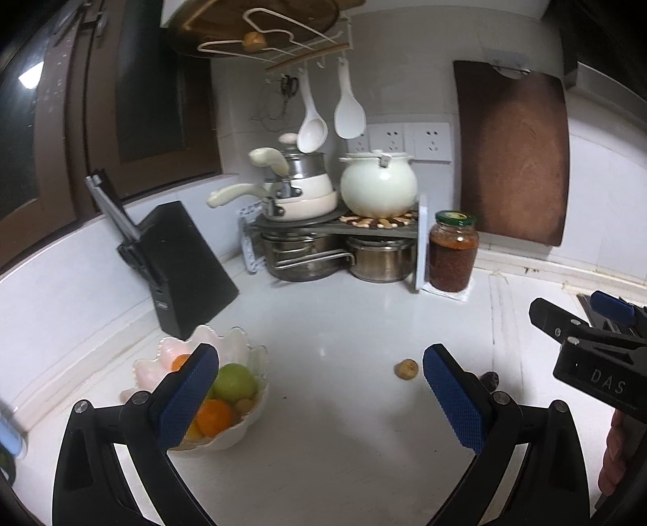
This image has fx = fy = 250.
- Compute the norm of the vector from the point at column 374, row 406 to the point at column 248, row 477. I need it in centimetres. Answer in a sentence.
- They're about 16.4 cm apart.
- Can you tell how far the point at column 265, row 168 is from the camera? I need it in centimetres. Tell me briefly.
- Looks like 50.6 cm.
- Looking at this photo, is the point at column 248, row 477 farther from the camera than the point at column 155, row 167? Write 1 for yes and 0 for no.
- 0
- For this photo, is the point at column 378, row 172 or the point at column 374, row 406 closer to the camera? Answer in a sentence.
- The point at column 374, row 406 is nearer the lens.
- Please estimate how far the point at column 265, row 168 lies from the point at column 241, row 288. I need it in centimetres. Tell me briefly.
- About 27.5 cm.
